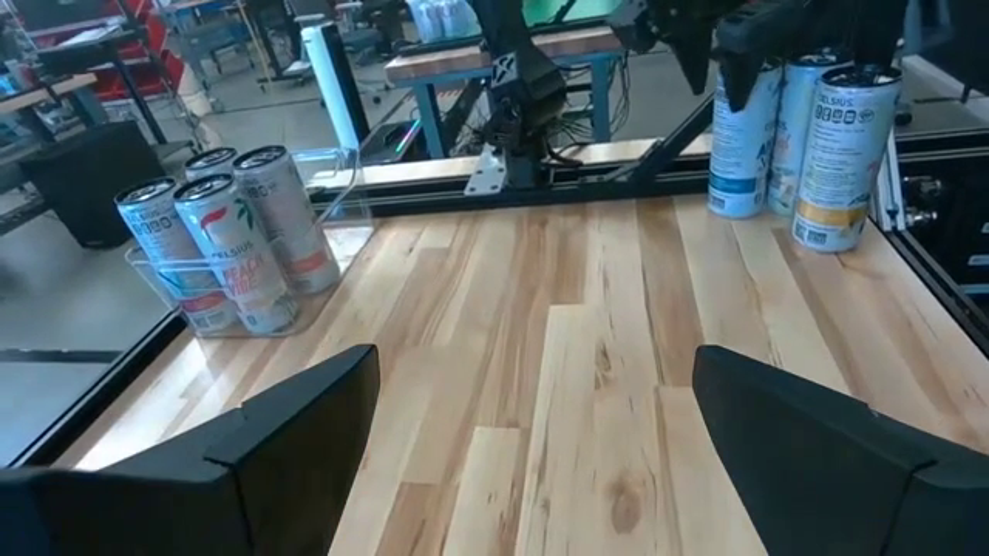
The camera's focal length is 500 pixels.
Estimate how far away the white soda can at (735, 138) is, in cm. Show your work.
Actual span ≈ 5.9 cm
Opposite edges: (712, 136), (772, 142)
Apparent span = √((772 - 712)² + (142 - 136)²) = 60 px
Depth = focal length · actual span / apparent span = 500 · 5.9 / 60 = 49.2 cm
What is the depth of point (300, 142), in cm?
339.1
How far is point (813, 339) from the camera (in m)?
0.392
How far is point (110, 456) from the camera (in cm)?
42.3
